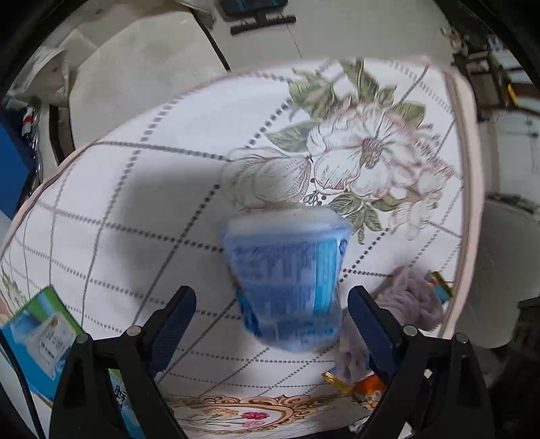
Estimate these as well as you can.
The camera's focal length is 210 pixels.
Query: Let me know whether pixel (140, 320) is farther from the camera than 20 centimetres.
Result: No.
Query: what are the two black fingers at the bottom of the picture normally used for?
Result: they're used for gripping and picking things up.
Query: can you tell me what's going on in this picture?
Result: a black two-fingered gripper is held over a small blue and white packet on a round table with a flowery cover, with other colourful items near the edges.
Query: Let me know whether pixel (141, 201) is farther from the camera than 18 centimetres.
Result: No.
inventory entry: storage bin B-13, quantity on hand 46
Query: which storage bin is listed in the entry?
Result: bin B-13
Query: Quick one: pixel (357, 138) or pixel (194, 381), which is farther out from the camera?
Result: Pixel (194, 381).
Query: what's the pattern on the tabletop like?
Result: it has big flowers with green leaves on a white background crossed by dotted lines.
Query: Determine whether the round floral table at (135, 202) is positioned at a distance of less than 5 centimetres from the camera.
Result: No.
